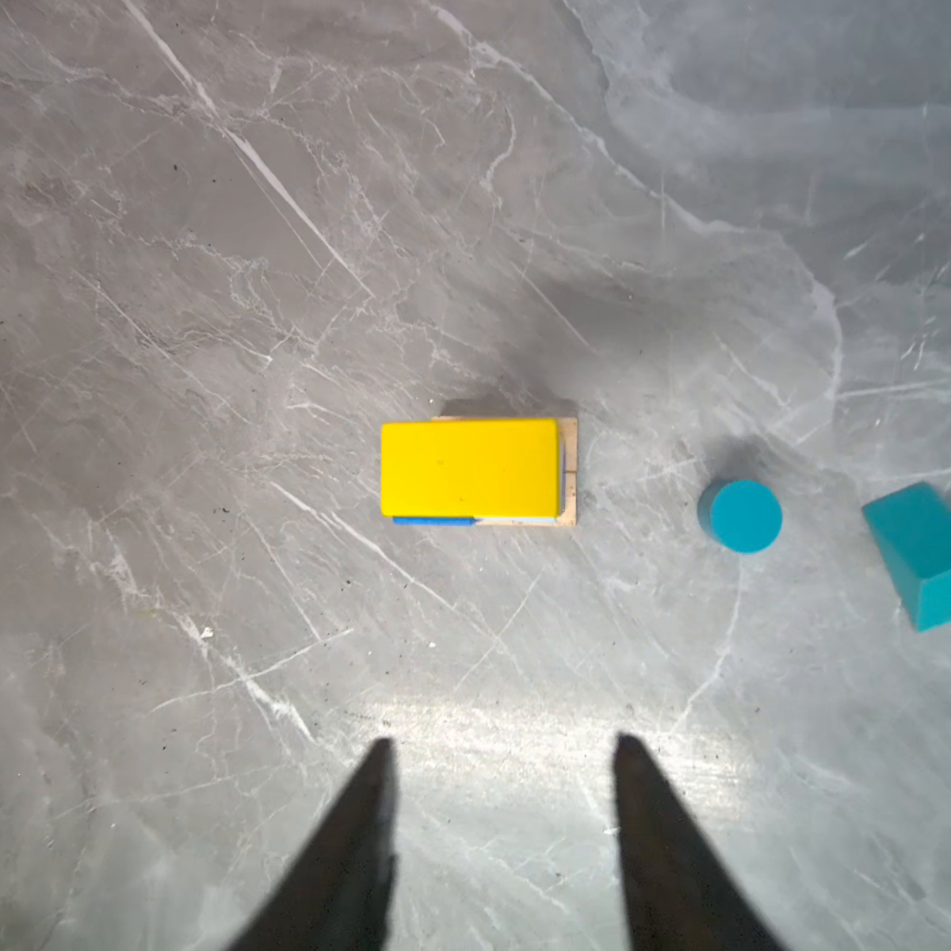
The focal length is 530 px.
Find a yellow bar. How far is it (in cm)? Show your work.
Position in the image: (457, 467)
Endpoints: (380, 468), (561, 468)
Span in the image = 561 − 380 = 181 px
True span ≈ 6.1 cm
Depth = focal length × true span ÷ span in the image = 530 × 6.1 ÷ 181 = 17.9 cm
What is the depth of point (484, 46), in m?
0.29
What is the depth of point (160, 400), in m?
0.32
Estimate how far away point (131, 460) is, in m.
0.32
